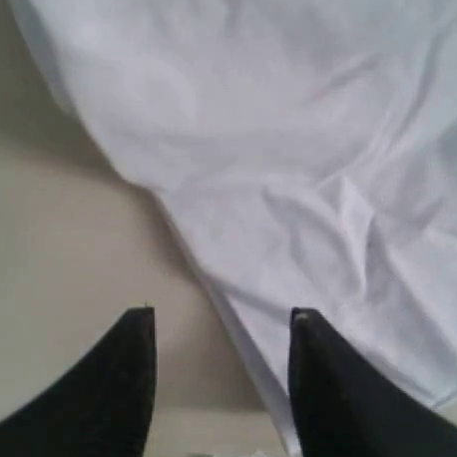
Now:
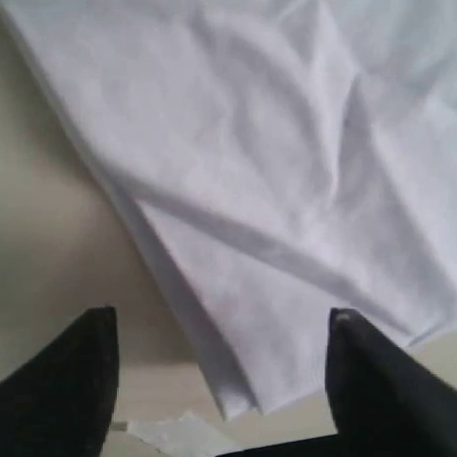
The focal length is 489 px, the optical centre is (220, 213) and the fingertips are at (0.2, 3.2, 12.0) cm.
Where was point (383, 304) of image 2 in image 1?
[408, 373]
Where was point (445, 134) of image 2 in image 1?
[445, 251]
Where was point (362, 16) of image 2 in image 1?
[374, 181]
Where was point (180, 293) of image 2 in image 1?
[254, 359]
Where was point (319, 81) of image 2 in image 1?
[347, 221]
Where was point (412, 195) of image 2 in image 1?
[423, 292]
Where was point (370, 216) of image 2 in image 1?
[393, 308]
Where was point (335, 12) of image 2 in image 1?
[355, 181]
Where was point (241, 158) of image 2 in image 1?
[296, 269]
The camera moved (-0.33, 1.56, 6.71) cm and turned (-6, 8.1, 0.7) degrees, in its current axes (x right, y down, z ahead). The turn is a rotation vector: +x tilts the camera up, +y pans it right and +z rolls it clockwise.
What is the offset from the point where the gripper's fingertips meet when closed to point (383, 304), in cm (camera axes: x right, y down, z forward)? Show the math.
In image 1: (408, 373)
Lens distortion: small
With the camera's turn undone = (408, 373) rotated by (6, -8.1, -0.7) degrees = (330, 311)
Disparity in x = 330 - 383 = -53 px
Pixels from centre = 330 - 220 = 110 px
Depth = (focal length * move right - pixels from centre * move ahead) / disparity = (489 * (-0.33) - 110 * 6.71) / (-53) = (-161.37 - 738.1) / (-53) = -899.47 / (-53) = 17.0 cm
Right of the camera = (x - centre x) * depth / focal length = (383 - 220) * 17.0 / 489 = 5.7 cm
Down from the camera = (y - centre y) * depth / focal length = (304 - 213) * 17.0 / 489 = 3.2 cm
From the fingertips = (right, down, depth) - fingertips = (5.7, 3.2, 17.0) - (0.2, 3.2, 12.0) = (5.5, 0.0, 5.0) cm
Between the fingers? no
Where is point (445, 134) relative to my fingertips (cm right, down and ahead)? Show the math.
In image 1: (445, 251)
Lens distortion: small
With the camera's turn undone = (445, 251) rotated by (6, -8.1, -0.7) degrees = (366, 197)
Disparity in x = 366 - 445 = -79 px
Pixels from centre = 366 - 220 = 146 px
Depth = (focal length * move right - pixels from centre * move ahead) / disparity = (489 * (-0.33) - 146 * 6.71) / (-79) = (-161.37 - 979.66) / (-79) = -1141.03 / (-79) = 14.4 cm
Right of the camera = (x - centre x) * depth / focal length = (445 - 220) * 14.4 / 489 = 6.6 cm
Down from the camera = (y - centre y) * depth / focal length = (134 - 213) * 14.4 / 489 = -2.3 cm
From the fingertips = (right, down, depth) - fingertips = (6.6, -2.3, 14.4) - (0.2, 3.2, 12.0) = (6.4, -5.5, 2.4) cm
Between the fingers? no
